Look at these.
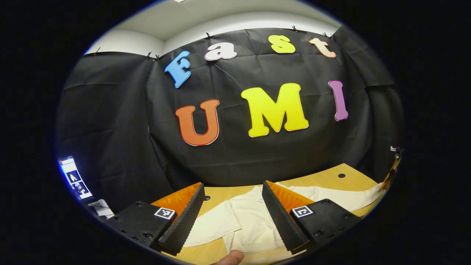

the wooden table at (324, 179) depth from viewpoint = 50.7 cm
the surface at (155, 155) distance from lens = 74.1 cm
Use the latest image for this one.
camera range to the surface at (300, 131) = 56.9 cm
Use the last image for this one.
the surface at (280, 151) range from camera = 60.9 cm
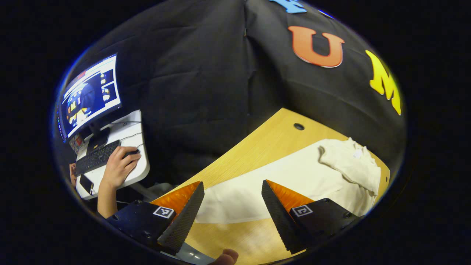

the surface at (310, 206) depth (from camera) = 6.2 cm
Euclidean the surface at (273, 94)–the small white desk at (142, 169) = 75.4 cm
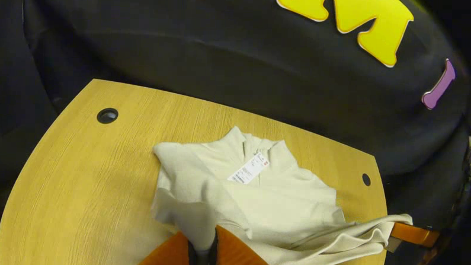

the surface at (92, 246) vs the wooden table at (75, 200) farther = the wooden table at (75, 200)
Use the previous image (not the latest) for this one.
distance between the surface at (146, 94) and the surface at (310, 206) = 83.3 cm
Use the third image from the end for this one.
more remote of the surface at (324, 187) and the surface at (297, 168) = the surface at (297, 168)
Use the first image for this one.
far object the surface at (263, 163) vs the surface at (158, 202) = the surface at (263, 163)
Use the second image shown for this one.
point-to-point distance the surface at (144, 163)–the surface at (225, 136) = 63.3 cm
